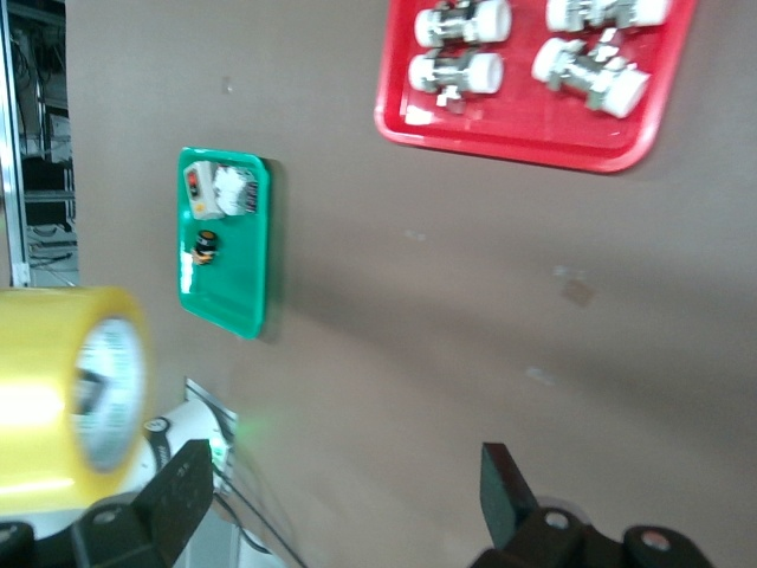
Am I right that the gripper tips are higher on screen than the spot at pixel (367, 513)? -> yes
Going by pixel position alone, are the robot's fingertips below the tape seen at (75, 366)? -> yes
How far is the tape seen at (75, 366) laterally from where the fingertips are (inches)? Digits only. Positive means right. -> -5
